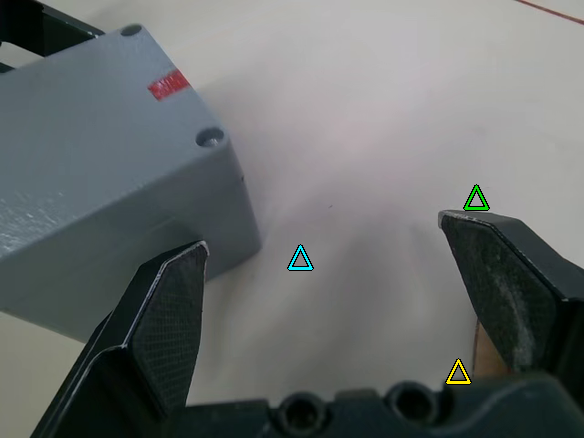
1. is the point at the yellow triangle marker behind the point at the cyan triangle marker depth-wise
no
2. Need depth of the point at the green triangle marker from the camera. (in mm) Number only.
135
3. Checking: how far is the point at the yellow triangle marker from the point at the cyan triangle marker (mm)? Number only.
59
